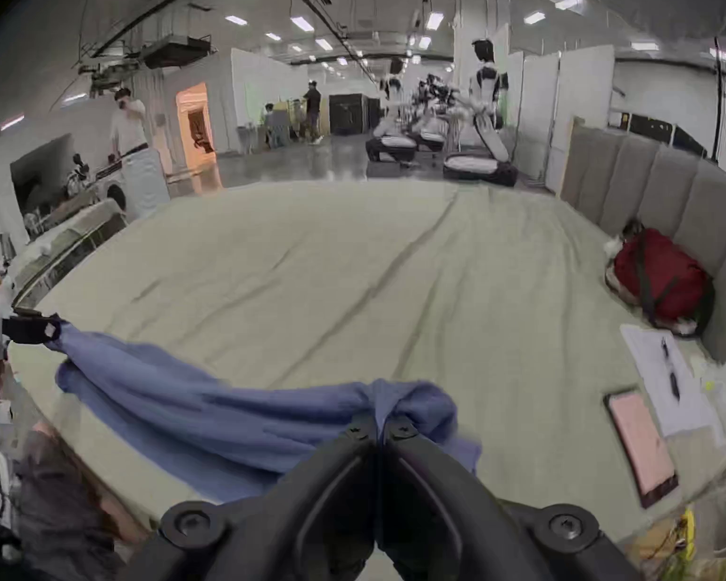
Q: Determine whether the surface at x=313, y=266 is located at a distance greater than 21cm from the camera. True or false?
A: true
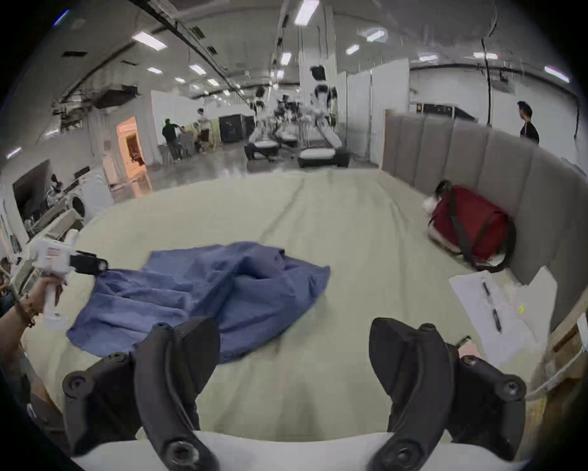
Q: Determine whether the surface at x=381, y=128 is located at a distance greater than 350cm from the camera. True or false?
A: false
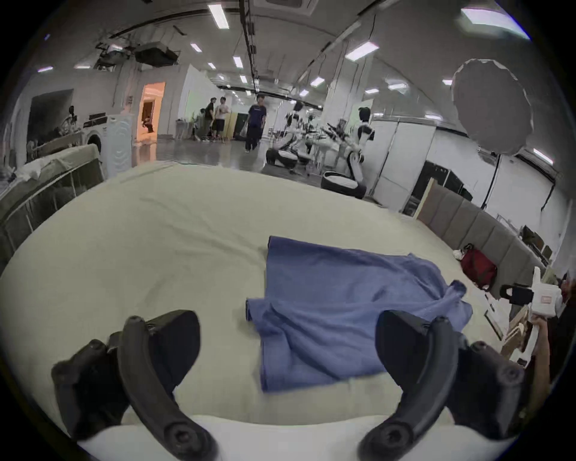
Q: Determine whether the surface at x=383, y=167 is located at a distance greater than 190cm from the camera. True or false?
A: true
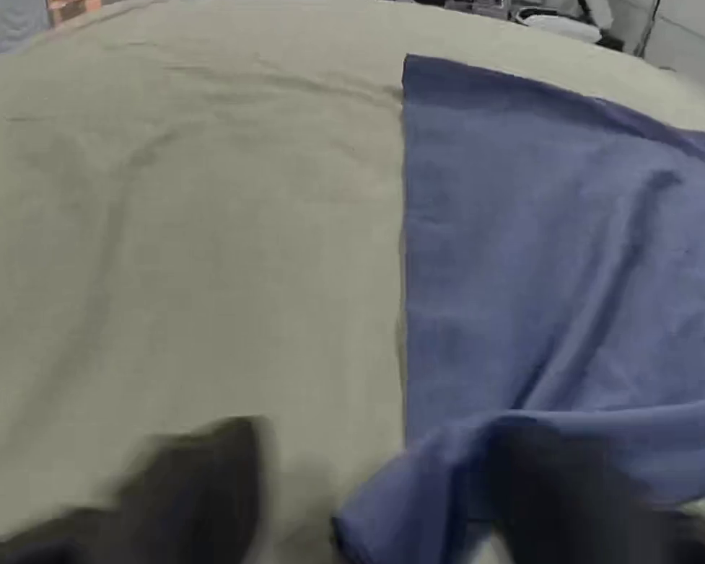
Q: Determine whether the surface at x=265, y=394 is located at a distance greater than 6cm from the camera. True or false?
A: true
